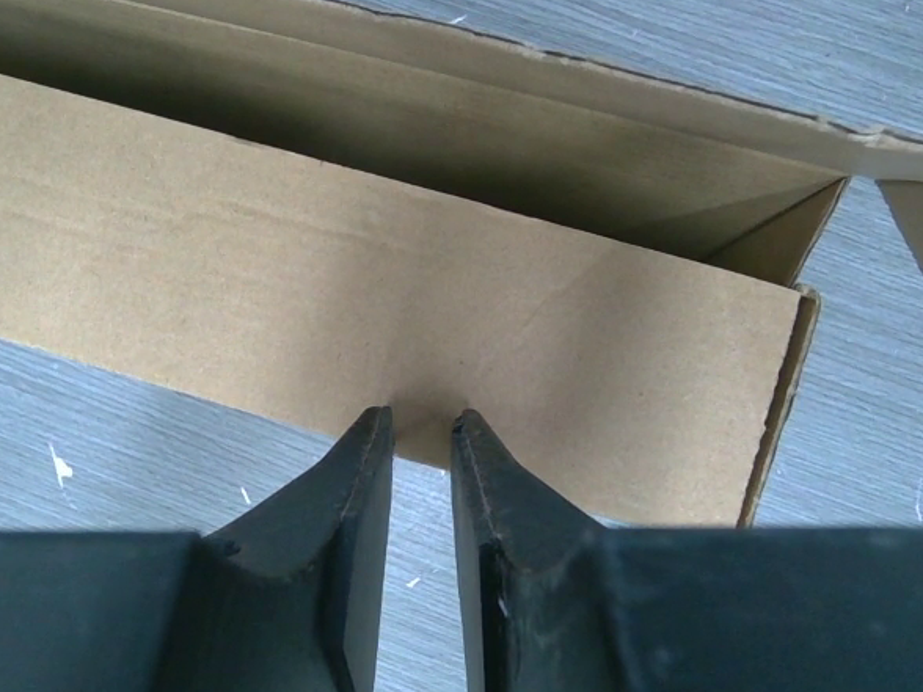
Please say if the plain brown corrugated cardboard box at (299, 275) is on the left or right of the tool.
left
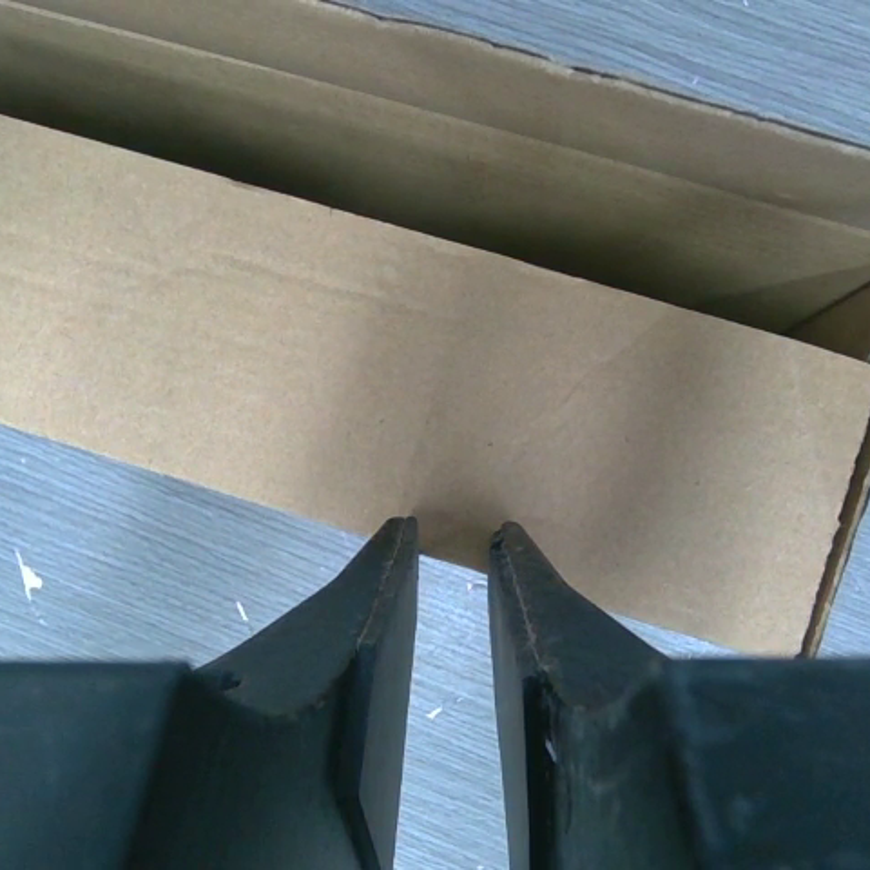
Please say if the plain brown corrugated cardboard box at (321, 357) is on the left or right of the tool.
left
